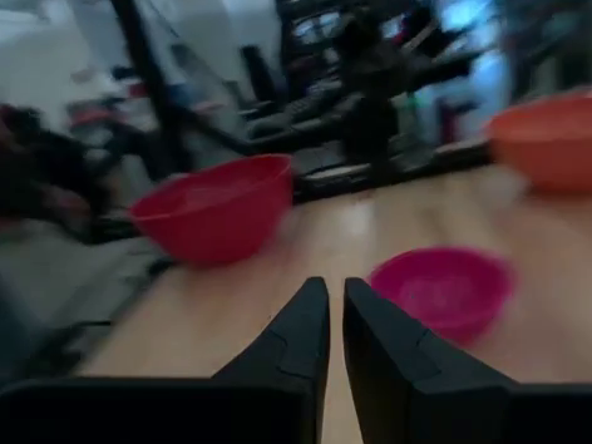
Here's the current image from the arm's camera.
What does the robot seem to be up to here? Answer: It seems to be reaching over a table of bowls, perhaps to pick up or move one.
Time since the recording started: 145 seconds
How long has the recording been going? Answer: 145 seconds
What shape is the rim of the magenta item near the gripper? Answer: Round
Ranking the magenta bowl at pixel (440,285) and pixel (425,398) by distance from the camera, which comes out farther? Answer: The magenta bowl at pixel (440,285)
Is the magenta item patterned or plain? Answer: Plain, one solid colour
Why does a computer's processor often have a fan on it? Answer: The fan carries away heat so the processor doesn't get too hot.
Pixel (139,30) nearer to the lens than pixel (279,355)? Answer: No
